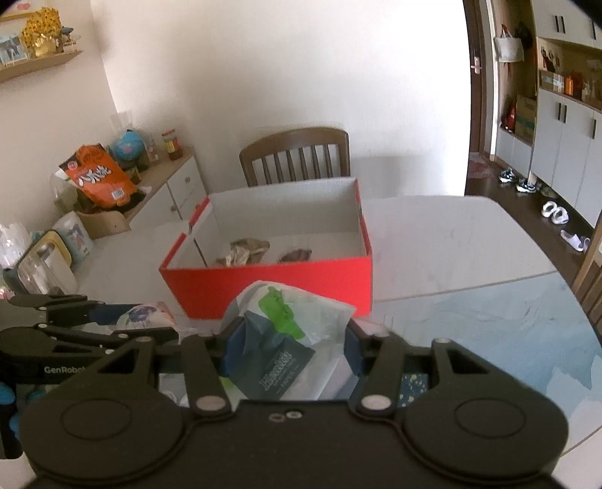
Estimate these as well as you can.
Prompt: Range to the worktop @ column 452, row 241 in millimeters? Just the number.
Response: 454

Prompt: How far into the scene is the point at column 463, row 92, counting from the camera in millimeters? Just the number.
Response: 913

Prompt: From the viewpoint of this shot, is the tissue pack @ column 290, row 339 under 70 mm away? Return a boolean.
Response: false

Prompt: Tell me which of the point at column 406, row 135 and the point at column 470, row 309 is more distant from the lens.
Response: point at column 406, row 135

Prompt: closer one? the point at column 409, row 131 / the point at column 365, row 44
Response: point at column 365, row 44

